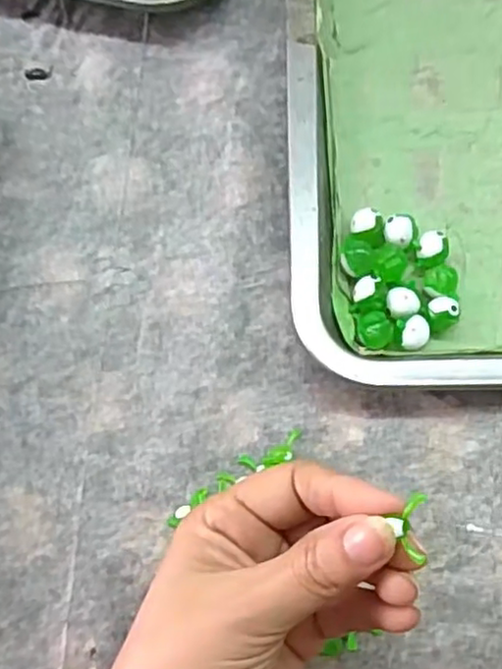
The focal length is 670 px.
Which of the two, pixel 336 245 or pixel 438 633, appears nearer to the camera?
pixel 438 633

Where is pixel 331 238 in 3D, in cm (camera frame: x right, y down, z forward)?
(3.7, -3.9, 30.6)

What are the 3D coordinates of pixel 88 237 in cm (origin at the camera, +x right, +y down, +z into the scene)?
(-6.9, -3.8, 32.6)

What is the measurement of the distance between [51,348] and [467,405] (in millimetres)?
184

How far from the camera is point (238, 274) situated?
1.024ft

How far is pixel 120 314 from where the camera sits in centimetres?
31.2

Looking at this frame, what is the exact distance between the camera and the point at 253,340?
30.4cm

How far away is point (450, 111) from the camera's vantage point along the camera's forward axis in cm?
33.8

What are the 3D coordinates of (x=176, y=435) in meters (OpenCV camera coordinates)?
(-0.031, 0.046, 0.291)

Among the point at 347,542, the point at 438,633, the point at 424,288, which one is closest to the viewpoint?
the point at 347,542

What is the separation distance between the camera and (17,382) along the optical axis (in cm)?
30.5

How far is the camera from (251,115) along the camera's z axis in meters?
0.341

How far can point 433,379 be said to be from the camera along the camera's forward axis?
276 millimetres

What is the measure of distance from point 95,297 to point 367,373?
0.412 ft

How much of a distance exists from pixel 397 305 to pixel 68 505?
0.165 metres

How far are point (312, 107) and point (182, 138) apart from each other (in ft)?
0.206

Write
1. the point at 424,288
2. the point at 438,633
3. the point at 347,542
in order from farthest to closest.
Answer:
the point at 424,288
the point at 438,633
the point at 347,542

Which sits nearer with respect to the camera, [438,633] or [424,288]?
[438,633]

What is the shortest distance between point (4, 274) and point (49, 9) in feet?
0.427

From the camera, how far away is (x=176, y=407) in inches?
11.63

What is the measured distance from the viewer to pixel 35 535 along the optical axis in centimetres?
28.1

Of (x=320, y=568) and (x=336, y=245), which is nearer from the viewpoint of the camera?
(x=320, y=568)
